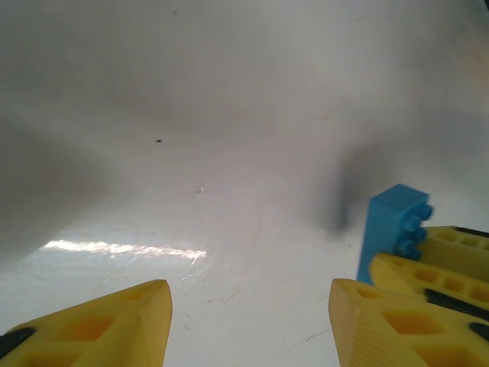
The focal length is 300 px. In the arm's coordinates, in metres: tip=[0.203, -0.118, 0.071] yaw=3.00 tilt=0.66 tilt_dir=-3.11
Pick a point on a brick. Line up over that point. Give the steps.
Brick: at (393, 229)
Going straight down, the gripper lands at: (171, 226)
Gap right in the picture ≈ 0.104 m
Gap up in the picture ≈ -0.015 m
Picture right, in the arm's axes = (cos(yaw), sin(yaw)) = (cos(3.00), sin(3.00)) = (-0.990, 0.141)
Picture up, in the arm's axes = (-sin(yaw), cos(yaw)) = (-0.141, -0.990)
Move = gap right × picture right + gap up × picture up = 0.104 × (-0.990, 0.141) + (-0.015) × (-0.141, -0.990) = (-0.101, 0.030) m
New position = tip + move = (0.203, -0.118) + (-0.101, 0.030) = (0.102, -0.088) m
Length of the move = √((-0.101)² + 0.030²) = 0.105 m
Lined up already (within 0.02 m)? 0.105 ≥ 0.02, so no
